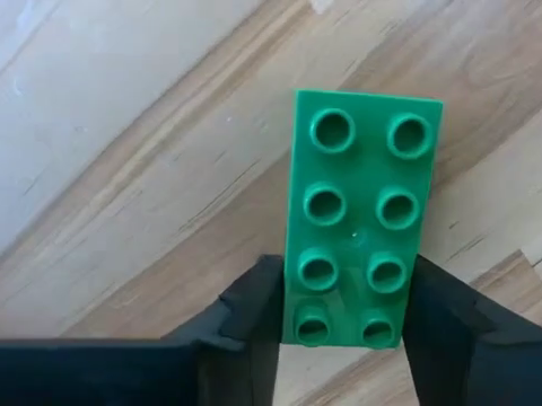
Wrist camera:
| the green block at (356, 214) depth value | 78 millimetres |
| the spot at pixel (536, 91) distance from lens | 85 millimetres |
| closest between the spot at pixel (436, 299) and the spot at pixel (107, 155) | the spot at pixel (436, 299) |
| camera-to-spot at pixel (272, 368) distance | 84 millimetres |
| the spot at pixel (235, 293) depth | 77 millimetres |
